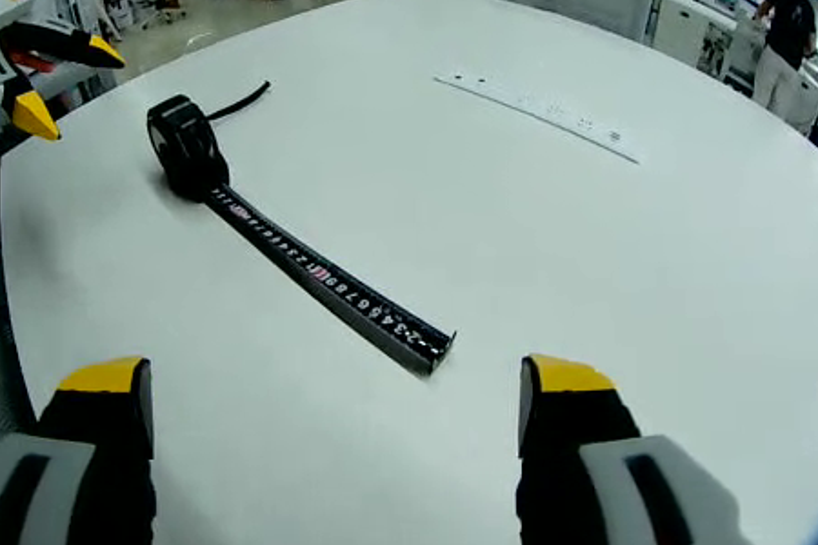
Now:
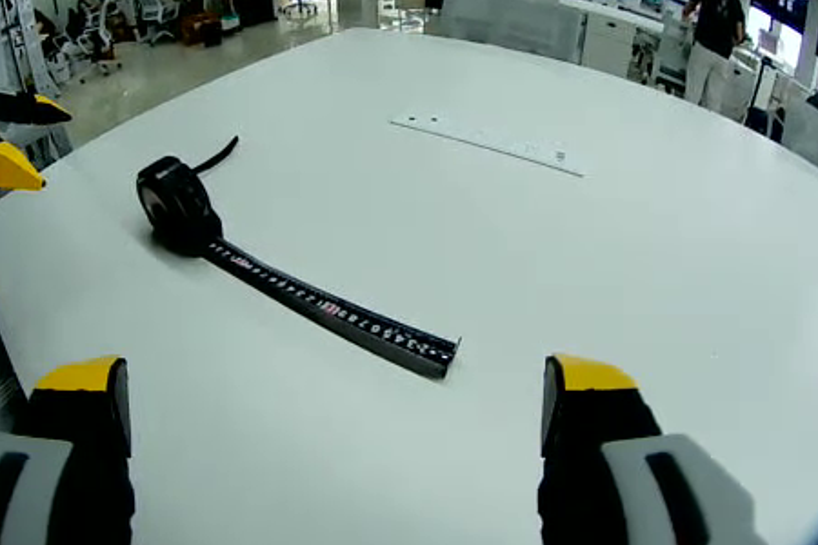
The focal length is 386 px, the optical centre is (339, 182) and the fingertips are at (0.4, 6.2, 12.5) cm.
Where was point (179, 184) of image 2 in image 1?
[182, 123]
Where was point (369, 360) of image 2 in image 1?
[351, 339]
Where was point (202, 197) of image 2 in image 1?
[207, 138]
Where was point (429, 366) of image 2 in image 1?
[415, 358]
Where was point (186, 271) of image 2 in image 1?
[187, 217]
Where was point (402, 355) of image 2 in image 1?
[387, 340]
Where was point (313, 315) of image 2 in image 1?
[300, 277]
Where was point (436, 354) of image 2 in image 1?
[425, 346]
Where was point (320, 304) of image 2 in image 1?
[311, 267]
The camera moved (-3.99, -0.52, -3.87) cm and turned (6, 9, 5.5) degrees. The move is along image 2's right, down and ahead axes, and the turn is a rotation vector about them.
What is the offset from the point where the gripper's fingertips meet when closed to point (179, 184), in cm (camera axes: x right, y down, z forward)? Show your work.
Match in image 1: (182, 123)
Lens distortion: small
Corrected for the turn = (182, 123) rotated by (-6, -9, -5.5) degrees = (104, 180)
Disparity in x = 104 - 179 = -75 px
Pixels from centre = 104 - 339 = -235 px
Depth = (focal length * move right - pixels from centre * move ahead) / disparity = (386 * (-3.99) - (-235) * (-3.87)) / (-75) = (-1540.14 - 909.45) / (-75) = -2449.59 / (-75) = 32.7 cm
Right of the camera ≈ -14.4 cm
Down from the camera ≈ 0.2 cm
Offset = (right, down, depth) - fingertips = (-14.4, 0.2, 32.7) - (0.4, 6.2, 12.5) = (-14.8, -6.0, 20.2) cm
Between the fingers? no
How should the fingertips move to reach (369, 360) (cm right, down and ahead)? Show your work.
Match in image 1: (351, 339)
Lens distortion: small
Corrected for the turn = (351, 339) rotated by (-6, -9, -5.5) degrees = (307, 390)
Disparity in x = 307 - 369 = -62 px
Pixels from centre = 307 - 339 = -32 px
Depth = (focal length * move right - pixels from centre * move ahead) / disparity = (386 * (-3.99) - (-32) * (-3.87)) / (-62) = (-1540.14 - 123.84) / (-62) = -1663.98 / (-62) = 26.8 cm
Right of the camera ≈ 2.3 cm
Down from the camera ≈ 13.4 cm
Offset = (right, down, depth) - fingertips = (2.3, 13.4, 26.8) - (0.4, 6.2, 12.5) = (1.9, 7.2, 14.3) cm
Between the fingers? no
